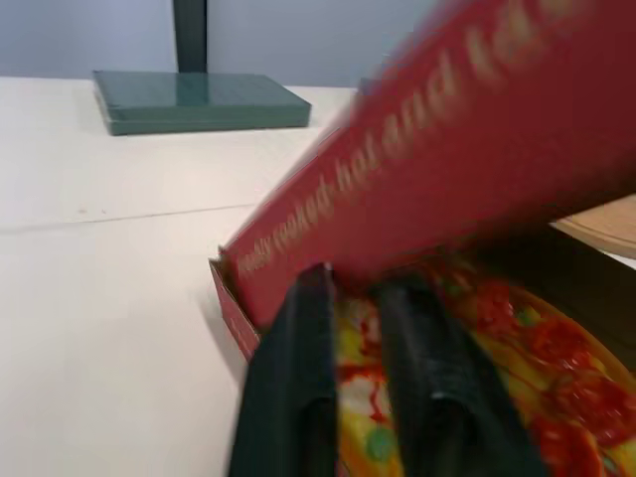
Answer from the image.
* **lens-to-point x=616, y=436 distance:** 17 cm
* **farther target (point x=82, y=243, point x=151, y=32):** point x=151, y=32
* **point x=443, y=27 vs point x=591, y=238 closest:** point x=443, y=27
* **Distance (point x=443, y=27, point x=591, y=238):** 36 cm
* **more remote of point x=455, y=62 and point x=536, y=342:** point x=536, y=342
